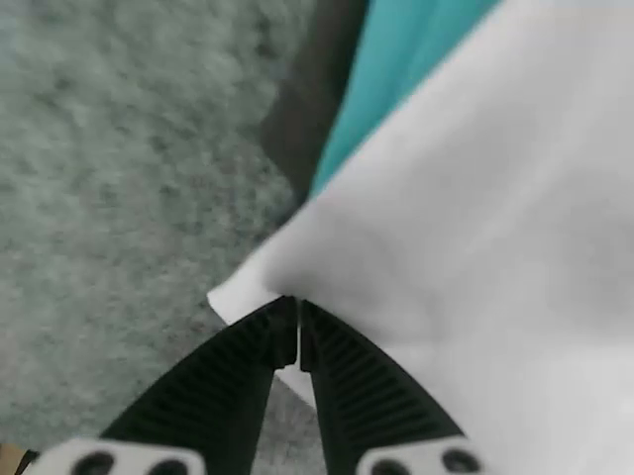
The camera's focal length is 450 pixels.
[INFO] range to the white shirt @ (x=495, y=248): 14 centimeters.
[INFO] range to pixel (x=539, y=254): 14 centimeters.
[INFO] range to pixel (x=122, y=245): 15 centimeters.
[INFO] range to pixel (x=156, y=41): 12 centimeters.
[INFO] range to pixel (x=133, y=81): 12 centimeters.
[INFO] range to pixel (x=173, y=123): 13 centimeters.
